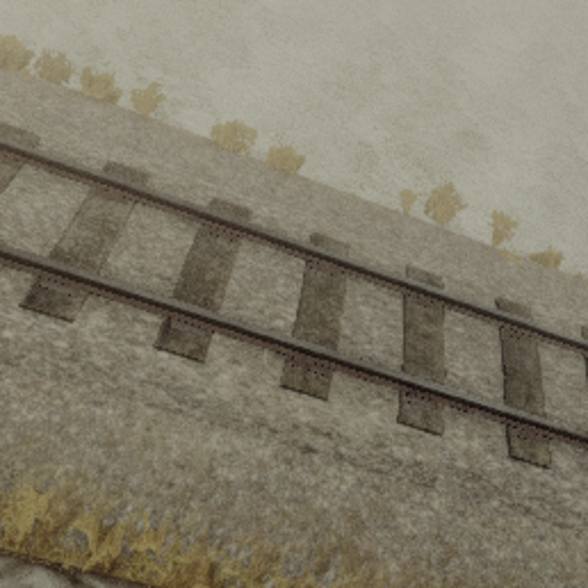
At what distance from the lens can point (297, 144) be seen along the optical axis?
12765 mm

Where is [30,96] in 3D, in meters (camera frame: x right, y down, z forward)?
(-3.61, -2.80, 10.27)

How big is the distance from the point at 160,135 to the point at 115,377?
4058 mm

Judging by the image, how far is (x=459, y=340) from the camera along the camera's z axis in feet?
31.9

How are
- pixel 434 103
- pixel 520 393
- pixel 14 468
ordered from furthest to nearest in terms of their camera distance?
pixel 434 103
pixel 520 393
pixel 14 468

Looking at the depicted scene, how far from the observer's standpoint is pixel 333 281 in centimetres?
960

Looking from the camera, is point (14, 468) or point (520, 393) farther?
point (520, 393)

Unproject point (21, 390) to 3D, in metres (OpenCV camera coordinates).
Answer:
(-2.58, 0.84, 7.72)

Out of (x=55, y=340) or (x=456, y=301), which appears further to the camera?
(x=456, y=301)

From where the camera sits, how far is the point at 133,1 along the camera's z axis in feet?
46.2

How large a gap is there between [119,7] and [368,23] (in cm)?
593

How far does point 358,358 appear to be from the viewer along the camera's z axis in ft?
28.6

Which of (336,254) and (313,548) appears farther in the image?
(336,254)

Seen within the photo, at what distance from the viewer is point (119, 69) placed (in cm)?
1256

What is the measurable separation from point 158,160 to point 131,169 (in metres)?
0.62

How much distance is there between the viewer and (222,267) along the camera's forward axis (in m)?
9.16

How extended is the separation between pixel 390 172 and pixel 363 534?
278 inches

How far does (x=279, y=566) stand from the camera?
7.69 meters

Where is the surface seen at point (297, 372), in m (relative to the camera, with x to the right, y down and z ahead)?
(0.08, 0.81, 8.56)

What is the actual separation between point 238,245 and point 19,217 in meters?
2.54

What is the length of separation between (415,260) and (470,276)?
893 millimetres

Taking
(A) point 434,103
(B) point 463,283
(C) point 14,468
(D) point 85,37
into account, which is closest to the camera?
(C) point 14,468

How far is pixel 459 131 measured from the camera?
48.6ft
